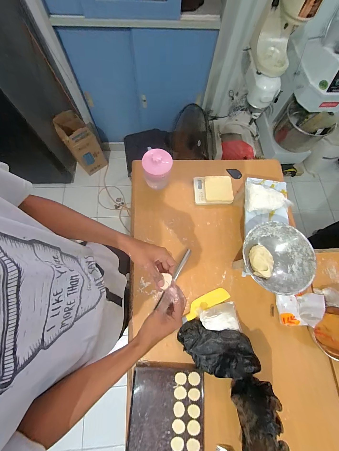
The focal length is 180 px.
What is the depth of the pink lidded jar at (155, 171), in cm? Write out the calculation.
Edge pixels: (157, 148), (157, 189)
Real size ≈ 17.6 cm
Size in the image = 189 - 148 = 41 px
Distance = focal length · real size / size in the image = 180 · 17.6 / 41 = 77.3 cm
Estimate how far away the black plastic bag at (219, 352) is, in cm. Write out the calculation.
Edge pixels: (177, 339), (261, 366)
Real size ≈ 29.5 cm
Size in the image = √((261 - 177)² + (366 - 339)²) = 88 px
Distance = focal length · real size / size in the image = 180 · 29.5 / 88 = 60.3 cm
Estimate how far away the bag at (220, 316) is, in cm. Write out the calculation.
Edge pixels: (199, 316), (237, 317)
Real size ≈ 14.1 cm
Size in the image = √((237 - 199)² + (317 - 316)²) = 38 px
Distance = focal length · real size / size in the image = 180 · 14.1 / 38 = 66.8 cm
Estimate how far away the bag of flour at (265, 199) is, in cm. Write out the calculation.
Edge pixels: (245, 204), (291, 203)
Real size ≈ 16.9 cm
Size in the image = √((291 - 245)² + (204 - 203)²) = 46 px
Distance = focal length · real size / size in the image = 180 · 16.9 / 46 = 66.1 cm
